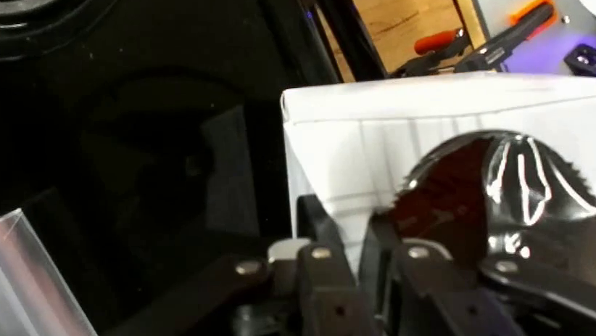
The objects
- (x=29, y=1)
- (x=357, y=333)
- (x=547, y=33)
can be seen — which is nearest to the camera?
(x=357, y=333)

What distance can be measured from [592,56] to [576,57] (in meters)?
0.014

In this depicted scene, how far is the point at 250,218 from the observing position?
35.7cm

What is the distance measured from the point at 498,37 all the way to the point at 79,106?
13.91 inches

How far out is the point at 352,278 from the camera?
116 millimetres

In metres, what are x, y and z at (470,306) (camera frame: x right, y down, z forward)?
(0.032, 0.026, 0.103)

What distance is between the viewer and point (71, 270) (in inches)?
13.09

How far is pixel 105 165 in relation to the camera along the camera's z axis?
0.332m

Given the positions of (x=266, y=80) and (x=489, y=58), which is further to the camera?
(x=489, y=58)

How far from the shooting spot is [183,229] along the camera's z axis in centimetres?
34.7

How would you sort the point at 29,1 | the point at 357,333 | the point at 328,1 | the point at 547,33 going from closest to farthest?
the point at 357,333 → the point at 29,1 → the point at 328,1 → the point at 547,33

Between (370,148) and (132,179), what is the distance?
215 millimetres

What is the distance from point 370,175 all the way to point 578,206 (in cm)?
6.5

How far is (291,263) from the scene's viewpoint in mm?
133

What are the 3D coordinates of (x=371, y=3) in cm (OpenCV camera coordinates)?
(16.5, -37.5, 125.3)

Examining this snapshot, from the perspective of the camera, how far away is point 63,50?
0.321 metres

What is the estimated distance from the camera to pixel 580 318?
0.110 m

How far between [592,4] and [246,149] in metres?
0.373

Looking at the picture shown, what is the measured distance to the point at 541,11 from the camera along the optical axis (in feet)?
1.631

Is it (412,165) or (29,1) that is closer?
(412,165)

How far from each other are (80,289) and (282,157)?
15.9 centimetres

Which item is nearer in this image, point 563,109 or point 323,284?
point 323,284

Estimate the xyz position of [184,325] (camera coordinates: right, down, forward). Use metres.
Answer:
(-0.021, 0.030, 0.098)
